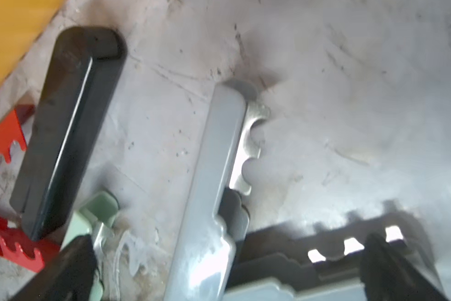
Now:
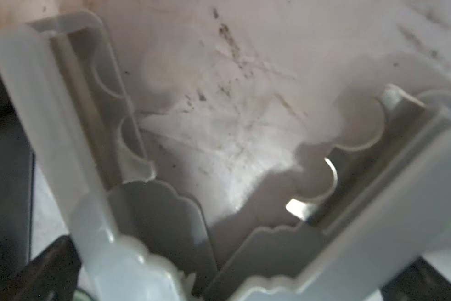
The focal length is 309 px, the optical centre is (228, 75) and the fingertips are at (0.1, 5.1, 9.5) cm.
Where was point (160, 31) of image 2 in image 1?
[204, 30]
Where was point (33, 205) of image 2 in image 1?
[101, 126]
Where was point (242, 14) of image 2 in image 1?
[249, 30]
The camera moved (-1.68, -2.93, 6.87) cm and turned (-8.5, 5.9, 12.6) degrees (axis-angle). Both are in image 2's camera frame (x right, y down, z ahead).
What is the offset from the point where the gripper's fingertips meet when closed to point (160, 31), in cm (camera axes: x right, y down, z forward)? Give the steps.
Match in image 1: (204, 30)
Lens distortion: small
Without the rotation = (204, 30) rotated by (8.5, -5.9, -12.6) degrees = (156, -9)
Disparity in y = -9 - 31 = -40 px
Pixels from centre = -9 - 75 = -84 px
Depth = (focal length * move down - pixels from centre * move ahead) / disparity = (309 * (-2.93) - (-84) * 6.87) / (-40) = (-905.37 - (-577.08)) / (-40) = -328.29 / (-40) = 8.2 cm
Right of the camera = (x - centre x) * depth / focal length = (160 - 228) * 8.2 / 309 = -1.8 cm
Down from the camera = (y - centre y) * depth / focal length = (31 - 75) * 8.2 / 309 = -1.2 cm
Offset = (right, down, depth) - fingertips = (-1.8, -1.2, 8.2) - (0.1, 5.1, 9.5) = (-1.9, -6.3, -1.3) cm
Between the fingers? no
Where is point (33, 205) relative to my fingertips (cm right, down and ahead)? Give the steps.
Match in image 1: (101, 126)
Lens distortion: small
Without the rotation = (101, 126) rotated by (8.5, -5.9, -12.6) degrees = (75, 112)
Disparity in y = 112 - 205 = -93 px
Pixels from centre = 112 - 75 = 37 px
Depth = (focal length * move down - pixels from centre * move ahead) / disparity = (309 * (-2.93) - 37 * 6.87) / (-93) = (-905.37 - 254.19) / (-93) = -1159.56 / (-93) = 12.5 cm
Right of the camera ≈ -7.9 cm
Down from the camera ≈ 4.9 cm
Offset = (right, down, depth) - fingertips = (-7.9, 4.9, 12.5) - (0.1, 5.1, 9.5) = (-8.0, -0.2, 3.0) cm
Between the fingers? no
